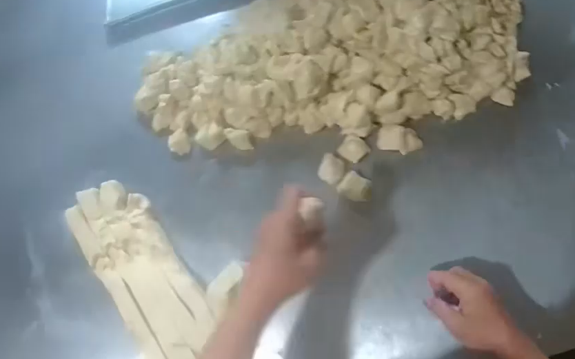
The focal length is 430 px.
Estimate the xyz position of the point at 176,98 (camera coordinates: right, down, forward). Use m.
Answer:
(-0.189, -0.142, 0.700)

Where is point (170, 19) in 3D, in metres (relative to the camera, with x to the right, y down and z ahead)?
(-0.239, -0.328, 0.794)

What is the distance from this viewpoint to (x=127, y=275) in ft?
2.062

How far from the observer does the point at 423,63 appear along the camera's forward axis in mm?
603

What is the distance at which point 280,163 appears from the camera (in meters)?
0.666

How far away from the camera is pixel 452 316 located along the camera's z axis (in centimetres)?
49.2

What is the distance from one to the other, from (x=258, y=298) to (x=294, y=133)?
33.6cm

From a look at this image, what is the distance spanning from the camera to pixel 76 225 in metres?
0.665

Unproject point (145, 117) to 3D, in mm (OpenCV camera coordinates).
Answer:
(-255, -117, 730)

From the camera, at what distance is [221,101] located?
0.669 metres

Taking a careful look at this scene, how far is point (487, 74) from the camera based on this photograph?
63.5 cm

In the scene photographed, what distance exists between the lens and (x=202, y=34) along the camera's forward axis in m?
0.761

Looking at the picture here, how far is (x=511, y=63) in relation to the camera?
0.647 metres
